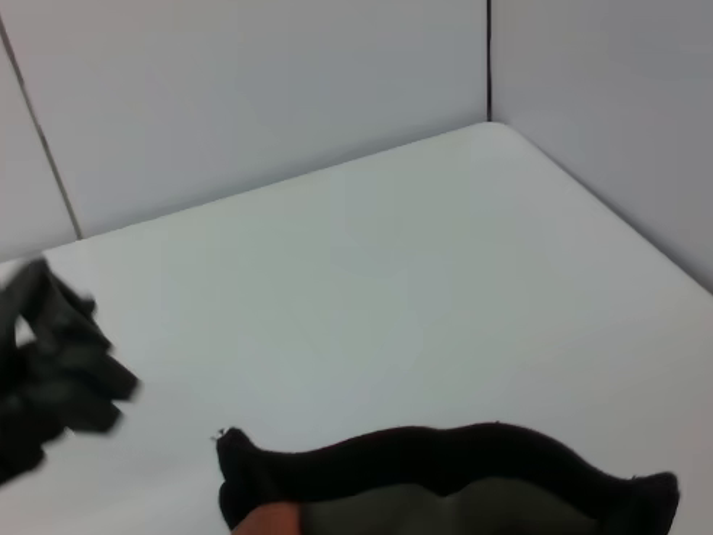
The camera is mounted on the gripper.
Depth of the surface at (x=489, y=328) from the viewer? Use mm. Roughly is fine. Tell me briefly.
617 mm from the camera.
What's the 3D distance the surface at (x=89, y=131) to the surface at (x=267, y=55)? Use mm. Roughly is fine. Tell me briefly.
It comes to 160 mm.
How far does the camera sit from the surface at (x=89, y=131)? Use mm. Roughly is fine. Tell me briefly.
Approximately 724 mm.
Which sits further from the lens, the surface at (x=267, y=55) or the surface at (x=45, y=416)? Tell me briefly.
The surface at (x=267, y=55), I'd say.
